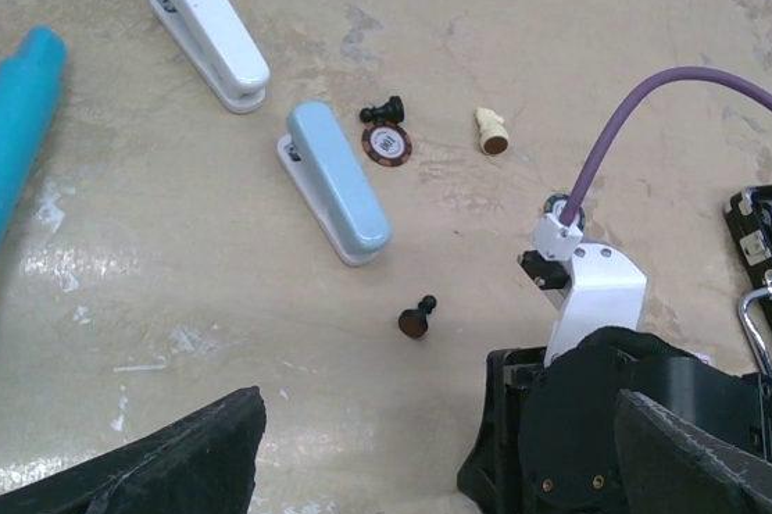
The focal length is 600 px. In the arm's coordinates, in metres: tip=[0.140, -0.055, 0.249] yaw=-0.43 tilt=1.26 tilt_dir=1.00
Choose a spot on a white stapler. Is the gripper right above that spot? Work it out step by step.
White stapler: at (190, 4)
Going straight down, the gripper lands at: (290, 485)
Error right in the picture ≈ -0.102 m
Error up in the picture ≈ 0.282 m
Picture right, in the arm's axes = (cos(yaw), sin(yaw)) = (cos(-0.43), sin(-0.43)) = (0.909, -0.417)
Picture up, in the arm's axes = (-sin(yaw), cos(yaw)) = (0.417, 0.909)
Move = error right × picture right + error up × picture up = -0.102 × (0.909, -0.417) + 0.282 × (0.417, 0.909) = (0.025, 0.299) m
New position = tip + move = (0.140, -0.055) + (0.025, 0.299) = (0.165, 0.244) m
Length of the move = √(0.025² + 0.299²) = 0.300 m
Lined up (within 0.02 m)? 0.300 ≥ 0.02, so no
